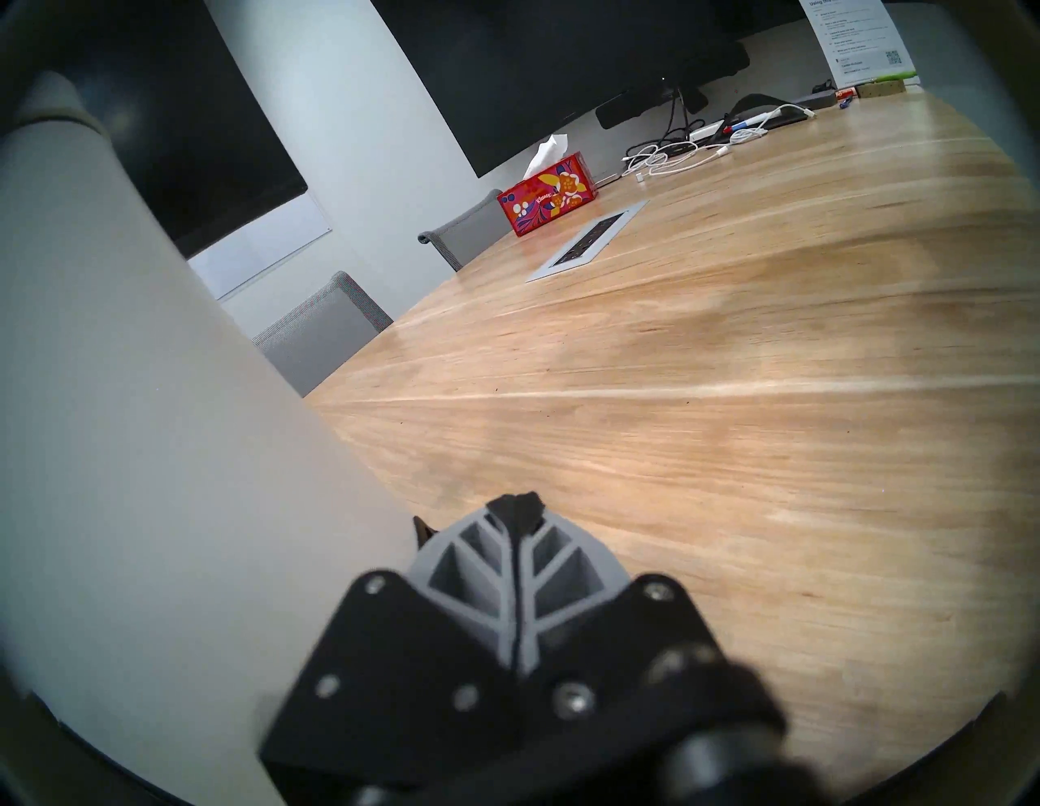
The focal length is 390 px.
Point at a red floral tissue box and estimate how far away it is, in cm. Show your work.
Position in the image: (557, 189)
Endpoints: (506, 215), (588, 173)
Span in the image = sqrt((588 - 506)^2 + (215 - 173)^2) = 92 px
True span: about 23.3 cm
Depth = focal length * true span / span in the image = 390 * 23.3 / 92 = 98.8 cm
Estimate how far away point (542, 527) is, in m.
0.099
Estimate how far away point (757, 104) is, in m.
0.690
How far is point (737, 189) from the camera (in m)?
0.461
